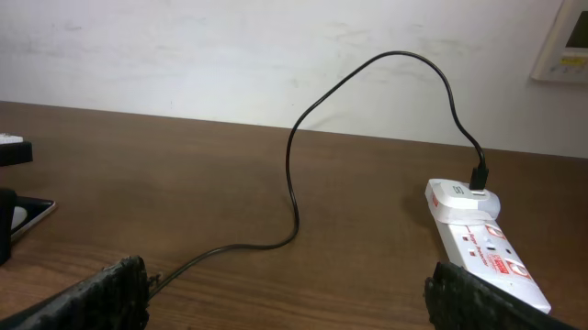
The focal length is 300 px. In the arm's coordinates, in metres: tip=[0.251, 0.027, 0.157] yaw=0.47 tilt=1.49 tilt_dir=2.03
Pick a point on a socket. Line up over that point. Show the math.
Socket: at (478, 239)
Spot straight below the gripper: below the picture
Gap right in the picture: about 0.208 m
Gap up in the picture: about 0.176 m
Picture right, in the arm's axes = (cos(yaw), sin(yaw)) = (cos(0.47), sin(0.47)) = (0.892, 0.453)
Picture up, in the arm's axes = (-sin(yaw), cos(yaw)) = (-0.453, 0.892)
Move = gap right * picture right + gap up * picture up = 0.208 * (0.892, 0.453) + 0.176 * (-0.453, 0.892) = (0.106, 0.251) m
Goal = tip + move = (0.251, 0.027) + (0.106, 0.251) = (0.357, 0.278) m
Length of the move = sqrt(0.106^2 + 0.251^2) = 0.272 m
Lined up to begin with (within 0.02 m)? 0.272 >= 0.02, so no
